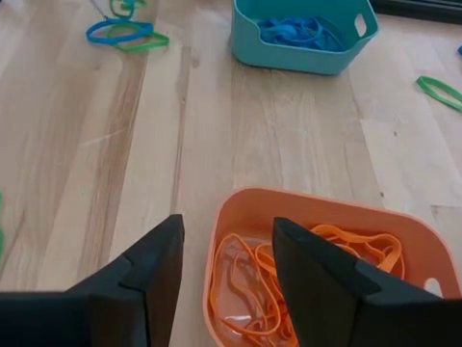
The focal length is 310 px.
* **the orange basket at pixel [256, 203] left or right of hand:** right
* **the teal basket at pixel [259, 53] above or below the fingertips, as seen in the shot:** above
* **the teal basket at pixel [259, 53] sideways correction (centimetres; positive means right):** +5.1
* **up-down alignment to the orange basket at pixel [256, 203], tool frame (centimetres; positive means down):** +3.8
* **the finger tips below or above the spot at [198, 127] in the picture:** below
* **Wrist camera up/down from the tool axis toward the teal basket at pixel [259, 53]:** up
